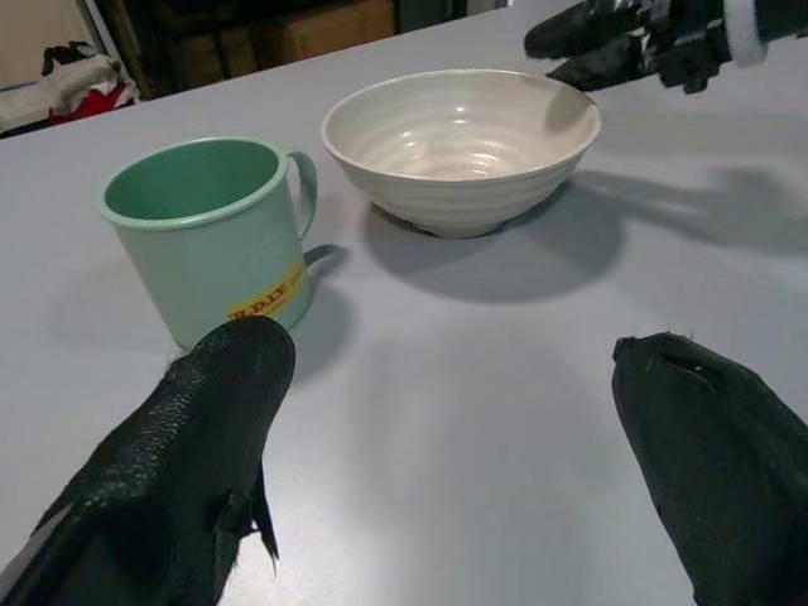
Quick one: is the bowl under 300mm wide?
yes

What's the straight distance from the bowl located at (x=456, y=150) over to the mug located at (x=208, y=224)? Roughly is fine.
217mm

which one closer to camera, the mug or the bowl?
the mug

